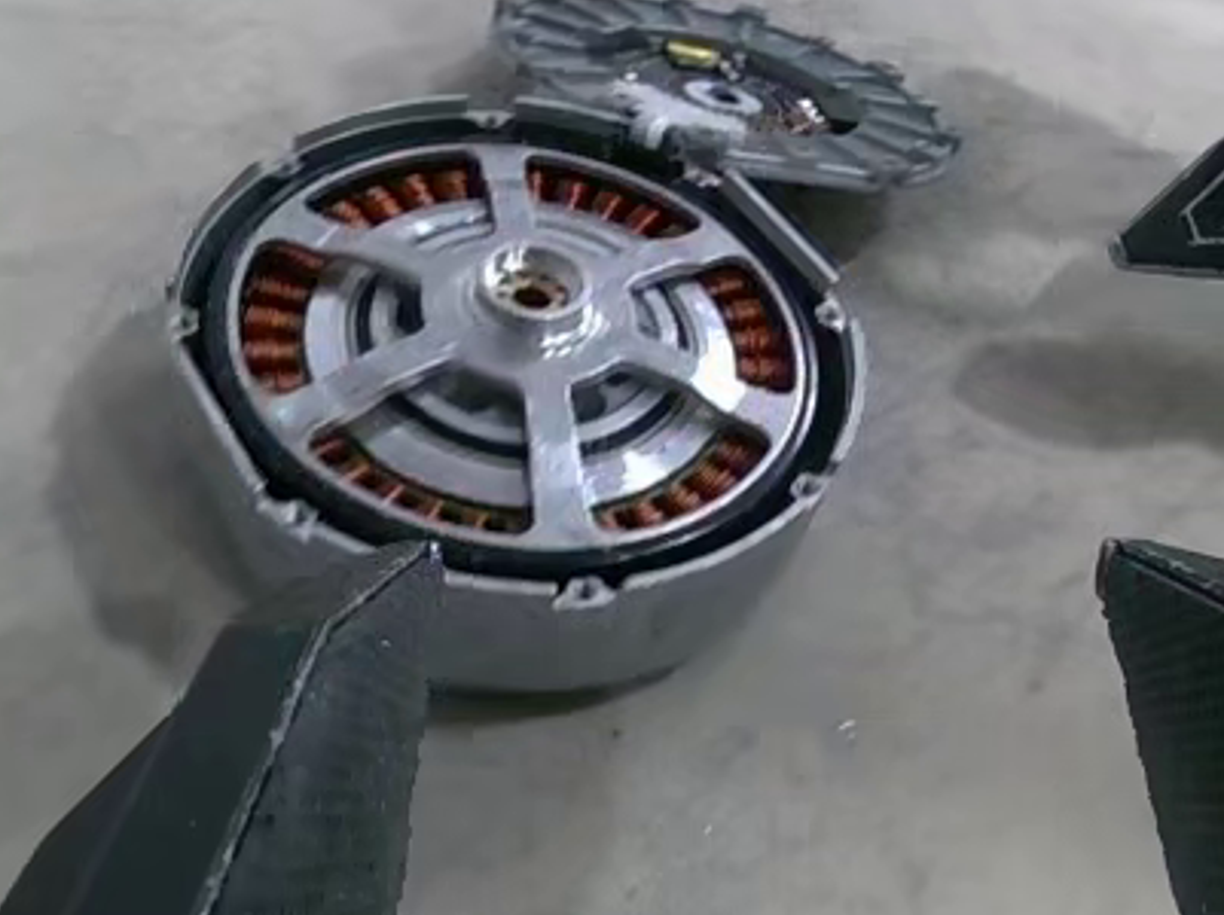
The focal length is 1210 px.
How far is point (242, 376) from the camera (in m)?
0.13
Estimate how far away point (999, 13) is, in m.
0.30
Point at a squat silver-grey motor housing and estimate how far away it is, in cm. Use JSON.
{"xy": [511, 382], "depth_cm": 13.9}
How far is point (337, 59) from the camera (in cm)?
22.5
